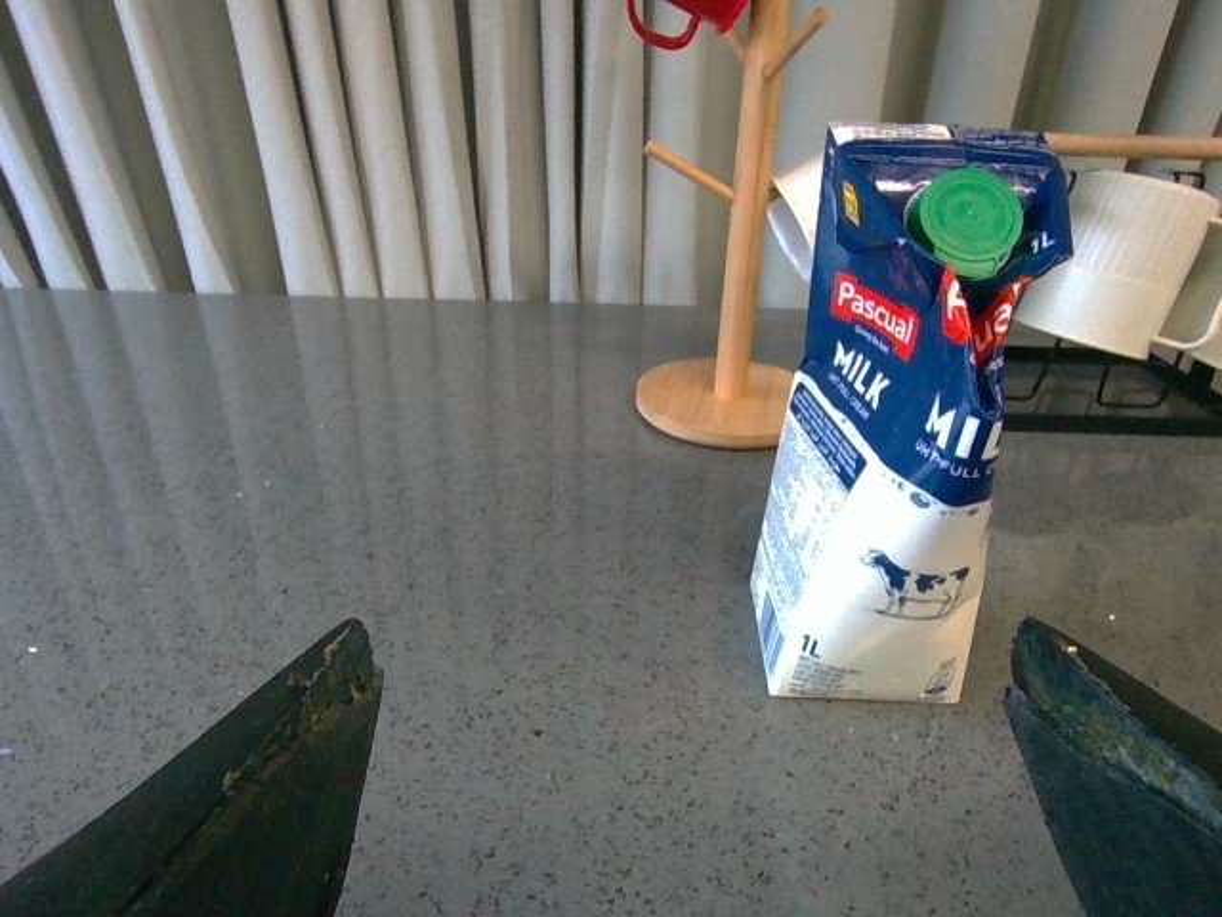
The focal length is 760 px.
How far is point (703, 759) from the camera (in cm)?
26.9
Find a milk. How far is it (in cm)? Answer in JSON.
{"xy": [888, 442], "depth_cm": 23.7}
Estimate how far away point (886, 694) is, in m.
0.290
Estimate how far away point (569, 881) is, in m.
0.228
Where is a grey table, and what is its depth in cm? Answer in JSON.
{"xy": [380, 499], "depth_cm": 41.7}
